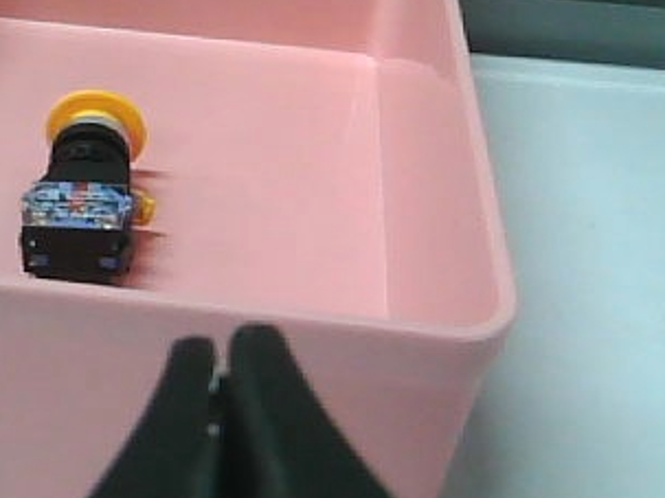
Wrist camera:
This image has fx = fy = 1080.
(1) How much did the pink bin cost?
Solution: Can't tell from the photo.
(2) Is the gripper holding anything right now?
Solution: No, the gripper's fingers are not holding anything.
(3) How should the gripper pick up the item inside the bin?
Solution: Grip the black body by its sides and lift gently.
(4) Can you tell me whether the button at (86,194) or point (231,77) is closer to the camera?
Solution: The button at (86,194).
